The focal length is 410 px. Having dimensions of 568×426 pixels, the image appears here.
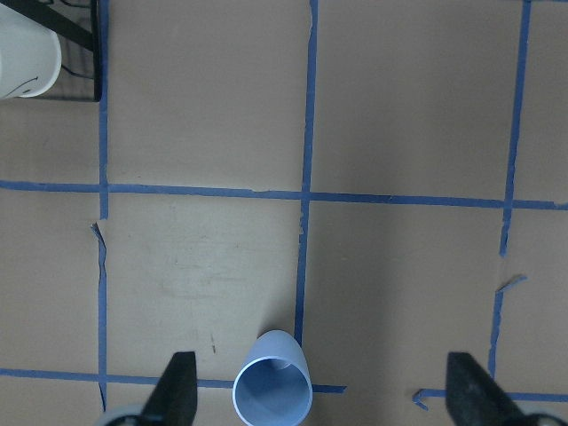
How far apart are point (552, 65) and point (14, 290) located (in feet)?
2.305

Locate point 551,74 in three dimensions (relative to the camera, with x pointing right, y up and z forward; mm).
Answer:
(307, 160, 475)

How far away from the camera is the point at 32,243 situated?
19.85 inches

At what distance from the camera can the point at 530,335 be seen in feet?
1.664

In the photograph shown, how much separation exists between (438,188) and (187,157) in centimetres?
30.3

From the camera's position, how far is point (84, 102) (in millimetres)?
485

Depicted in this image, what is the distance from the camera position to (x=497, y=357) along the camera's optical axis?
0.511m

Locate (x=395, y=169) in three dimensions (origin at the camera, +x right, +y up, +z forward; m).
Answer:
(0.128, 0.051, 0.489)

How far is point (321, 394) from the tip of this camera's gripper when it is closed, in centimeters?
40.1

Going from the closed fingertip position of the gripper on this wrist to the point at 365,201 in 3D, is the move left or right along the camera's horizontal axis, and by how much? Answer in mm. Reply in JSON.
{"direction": "right", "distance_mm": 81}

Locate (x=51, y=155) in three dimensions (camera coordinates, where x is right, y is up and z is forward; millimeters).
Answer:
(-285, 68, 493)

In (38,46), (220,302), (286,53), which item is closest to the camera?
(38,46)

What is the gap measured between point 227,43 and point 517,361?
0.525 metres

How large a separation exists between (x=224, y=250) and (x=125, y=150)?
168 mm

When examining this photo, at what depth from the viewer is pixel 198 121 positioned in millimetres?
487

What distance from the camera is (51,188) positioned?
496 mm

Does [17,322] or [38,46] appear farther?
[17,322]

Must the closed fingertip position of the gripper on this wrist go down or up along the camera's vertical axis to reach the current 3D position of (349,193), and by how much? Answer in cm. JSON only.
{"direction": "up", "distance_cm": 8.1}

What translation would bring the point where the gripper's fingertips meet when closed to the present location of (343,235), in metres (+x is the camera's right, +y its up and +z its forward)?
(0.055, 0.030, 0.338)

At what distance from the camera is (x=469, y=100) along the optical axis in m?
0.480

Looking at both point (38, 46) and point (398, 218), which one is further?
point (398, 218)

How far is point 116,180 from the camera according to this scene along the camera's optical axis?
0.495 meters

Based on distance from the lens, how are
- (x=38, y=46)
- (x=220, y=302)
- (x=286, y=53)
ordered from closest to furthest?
1. (x=38, y=46)
2. (x=286, y=53)
3. (x=220, y=302)

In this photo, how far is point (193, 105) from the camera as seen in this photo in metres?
0.485

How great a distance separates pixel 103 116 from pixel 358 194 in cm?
31.7

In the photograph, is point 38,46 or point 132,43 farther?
point 132,43

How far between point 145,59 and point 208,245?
23.1 cm
